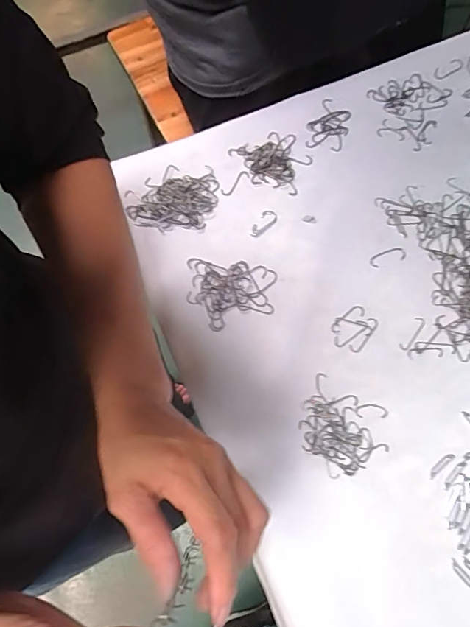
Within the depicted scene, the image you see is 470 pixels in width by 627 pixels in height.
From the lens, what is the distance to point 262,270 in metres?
0.462

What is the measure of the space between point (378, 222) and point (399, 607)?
0.388 m

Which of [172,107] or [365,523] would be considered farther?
[172,107]

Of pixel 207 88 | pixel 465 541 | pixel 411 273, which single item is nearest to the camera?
pixel 465 541

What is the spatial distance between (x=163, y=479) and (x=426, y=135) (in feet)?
1.616

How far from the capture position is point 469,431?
40.5 centimetres

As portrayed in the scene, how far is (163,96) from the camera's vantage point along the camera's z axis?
0.734 metres

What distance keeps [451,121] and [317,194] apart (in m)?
0.194

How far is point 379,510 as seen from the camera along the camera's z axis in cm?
38.8

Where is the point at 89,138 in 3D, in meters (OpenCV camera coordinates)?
(-0.100, -0.119, 0.310)

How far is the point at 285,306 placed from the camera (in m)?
0.452

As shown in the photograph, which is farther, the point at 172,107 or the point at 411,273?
the point at 172,107

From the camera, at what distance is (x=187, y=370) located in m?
0.432

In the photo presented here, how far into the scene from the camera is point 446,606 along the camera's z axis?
1.180ft

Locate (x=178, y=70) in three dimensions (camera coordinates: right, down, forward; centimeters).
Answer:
(-7.4, -32.7, 60.6)

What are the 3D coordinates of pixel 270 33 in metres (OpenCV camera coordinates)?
(0.043, -0.319, 0.511)

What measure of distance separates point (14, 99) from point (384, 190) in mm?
380

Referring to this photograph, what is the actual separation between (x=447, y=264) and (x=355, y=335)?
133 millimetres

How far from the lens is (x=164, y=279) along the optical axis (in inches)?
18.25

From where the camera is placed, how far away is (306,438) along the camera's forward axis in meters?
0.411

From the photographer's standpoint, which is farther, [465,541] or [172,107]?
[172,107]

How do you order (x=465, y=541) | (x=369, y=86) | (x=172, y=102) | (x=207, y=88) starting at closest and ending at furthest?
(x=465, y=541) → (x=369, y=86) → (x=207, y=88) → (x=172, y=102)

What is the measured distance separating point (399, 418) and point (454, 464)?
6.8cm
